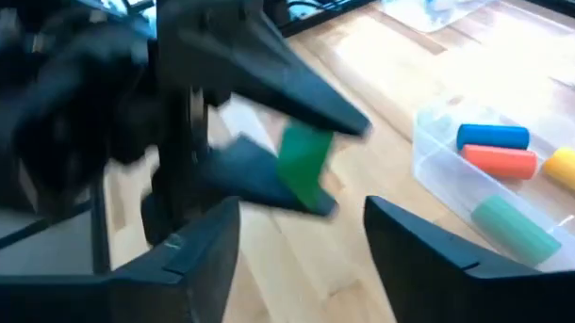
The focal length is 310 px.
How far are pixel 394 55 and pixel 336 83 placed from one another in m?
0.107

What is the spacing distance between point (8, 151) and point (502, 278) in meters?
0.134

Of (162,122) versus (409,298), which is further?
(162,122)

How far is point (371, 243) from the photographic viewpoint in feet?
0.335

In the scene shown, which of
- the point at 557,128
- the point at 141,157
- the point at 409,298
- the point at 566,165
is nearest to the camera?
the point at 409,298

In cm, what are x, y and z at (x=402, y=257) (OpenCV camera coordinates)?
(3.1, 2.6, 8.3)

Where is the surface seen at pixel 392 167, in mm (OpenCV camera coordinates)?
(122, 7, 358)

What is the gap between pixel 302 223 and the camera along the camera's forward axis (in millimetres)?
332

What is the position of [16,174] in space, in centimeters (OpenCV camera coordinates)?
(-9.0, 0.4, 9.9)

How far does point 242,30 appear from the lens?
0.125 m

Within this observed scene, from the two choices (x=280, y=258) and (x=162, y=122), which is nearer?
(x=162, y=122)

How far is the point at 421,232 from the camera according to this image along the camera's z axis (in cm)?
7.8

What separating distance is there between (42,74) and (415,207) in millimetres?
320

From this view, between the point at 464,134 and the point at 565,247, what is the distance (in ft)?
0.445

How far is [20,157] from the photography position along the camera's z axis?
0.322 feet

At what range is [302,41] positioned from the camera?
0.548 metres

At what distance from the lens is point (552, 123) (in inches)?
14.15

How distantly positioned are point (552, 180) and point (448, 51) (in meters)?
0.244

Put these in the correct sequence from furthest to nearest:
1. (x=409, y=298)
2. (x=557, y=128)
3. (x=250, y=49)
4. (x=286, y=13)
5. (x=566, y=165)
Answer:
(x=286, y=13) > (x=557, y=128) > (x=566, y=165) > (x=250, y=49) > (x=409, y=298)

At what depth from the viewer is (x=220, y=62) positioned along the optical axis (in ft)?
0.350

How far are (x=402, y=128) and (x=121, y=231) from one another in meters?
0.368

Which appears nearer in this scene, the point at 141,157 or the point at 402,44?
the point at 141,157

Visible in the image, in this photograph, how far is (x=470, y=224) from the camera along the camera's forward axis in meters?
0.302
